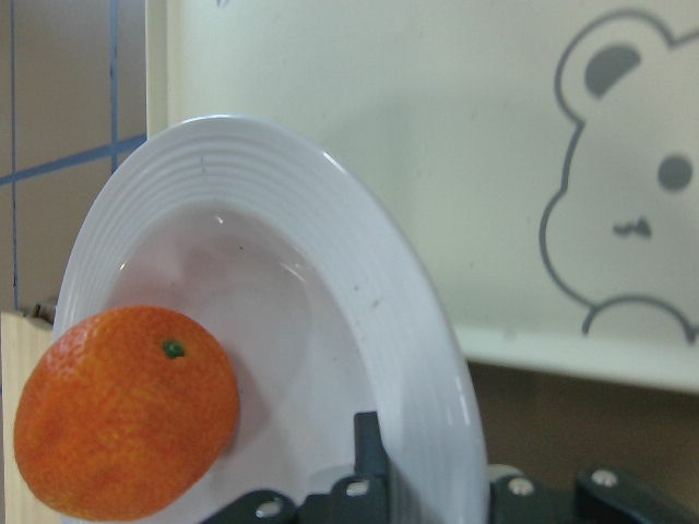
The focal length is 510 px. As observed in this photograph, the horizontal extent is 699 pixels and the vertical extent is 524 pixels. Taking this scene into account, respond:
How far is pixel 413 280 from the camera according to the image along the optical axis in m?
0.12

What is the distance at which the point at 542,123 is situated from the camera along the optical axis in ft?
0.57

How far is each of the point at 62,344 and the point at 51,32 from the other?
1.341 ft

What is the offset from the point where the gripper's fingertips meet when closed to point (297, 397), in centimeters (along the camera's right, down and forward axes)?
(-3.1, -0.8, 2.4)

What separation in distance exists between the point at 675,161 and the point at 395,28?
119 millimetres

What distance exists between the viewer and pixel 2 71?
1.834ft

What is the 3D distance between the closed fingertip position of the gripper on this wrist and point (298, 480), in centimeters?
4.4

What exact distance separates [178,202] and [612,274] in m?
0.15

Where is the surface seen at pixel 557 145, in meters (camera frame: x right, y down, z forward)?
(0.069, -0.039, 0.171)

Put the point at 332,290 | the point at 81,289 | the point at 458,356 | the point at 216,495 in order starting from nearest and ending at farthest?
the point at 458,356, the point at 332,290, the point at 216,495, the point at 81,289

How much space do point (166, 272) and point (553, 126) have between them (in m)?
0.16

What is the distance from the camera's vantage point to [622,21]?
0.515 ft

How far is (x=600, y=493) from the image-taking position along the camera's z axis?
0.336 feet

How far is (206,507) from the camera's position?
211 millimetres

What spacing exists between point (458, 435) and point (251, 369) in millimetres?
113

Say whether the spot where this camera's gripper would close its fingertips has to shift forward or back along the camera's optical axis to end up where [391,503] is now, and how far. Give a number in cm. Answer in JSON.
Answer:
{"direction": "back", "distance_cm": 3.7}

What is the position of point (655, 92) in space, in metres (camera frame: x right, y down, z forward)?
(0.092, -0.051, 0.152)

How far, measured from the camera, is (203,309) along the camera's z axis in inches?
8.45

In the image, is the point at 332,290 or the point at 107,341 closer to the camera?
the point at 332,290

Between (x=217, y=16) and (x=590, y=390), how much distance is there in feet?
0.89

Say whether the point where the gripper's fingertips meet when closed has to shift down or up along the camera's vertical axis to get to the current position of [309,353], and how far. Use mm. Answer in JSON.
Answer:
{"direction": "up", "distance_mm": 25}

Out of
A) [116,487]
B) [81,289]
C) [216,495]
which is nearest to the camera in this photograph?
[116,487]

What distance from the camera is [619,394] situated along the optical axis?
16.7 centimetres

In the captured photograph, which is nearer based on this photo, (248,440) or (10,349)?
(248,440)

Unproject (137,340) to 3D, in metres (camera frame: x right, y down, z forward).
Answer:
(-0.074, 0.027, 0.175)

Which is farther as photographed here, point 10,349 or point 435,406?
point 10,349

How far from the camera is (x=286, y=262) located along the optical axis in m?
0.17
